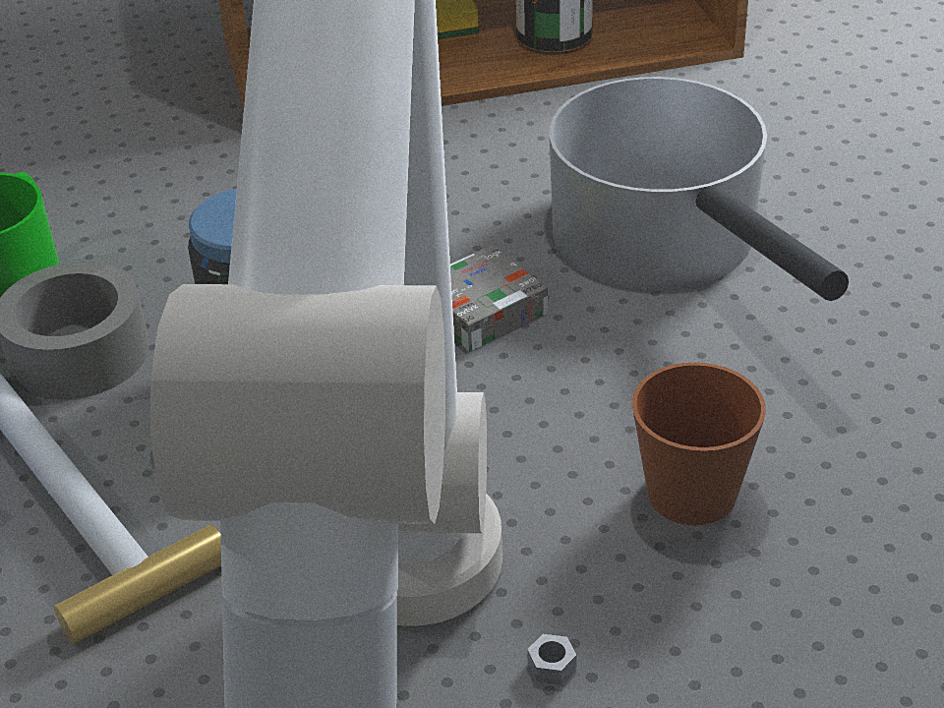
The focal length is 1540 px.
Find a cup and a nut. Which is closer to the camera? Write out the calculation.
Cup: at (696, 421), depth: about 103.9 cm
Nut: at (552, 649), depth: about 93.3 cm
Comparison: 93.3 < 103.9
Closer: nut
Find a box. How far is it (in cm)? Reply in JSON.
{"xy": [493, 297], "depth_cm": 116.8}
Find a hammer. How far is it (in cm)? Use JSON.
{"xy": [102, 533], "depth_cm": 99.5}
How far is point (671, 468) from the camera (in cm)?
97.7
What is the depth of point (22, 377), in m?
1.136
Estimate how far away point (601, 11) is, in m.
1.549
